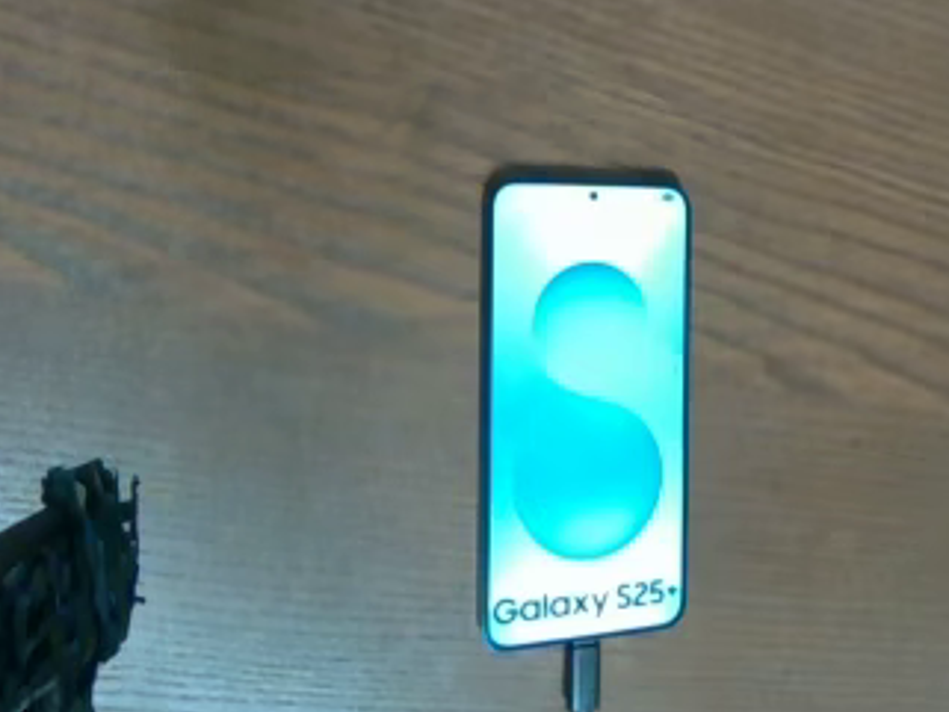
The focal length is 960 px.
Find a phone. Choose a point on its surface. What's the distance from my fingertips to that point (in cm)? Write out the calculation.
Where the fingertips would meet: pixel (544, 565), depth ~ 9.5 cm
Phone: pixel (583, 226), depth ~ 33.2 cm
Forward = object depth - fingertip depth = 33.2 - 9.5 = 23.7 cm
Right of the fingertips ~ 1.1 cm
Down from the fingertips ~ -3.4 cm
Distance = sqrt(forward**2 + right**2 + down**2) = sqrt(23.7**2 + 1.1**2 + (-3.4)**2) = 24.0 cm
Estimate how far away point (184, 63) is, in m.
0.29
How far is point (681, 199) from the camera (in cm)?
34.5
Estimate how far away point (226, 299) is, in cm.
29.7
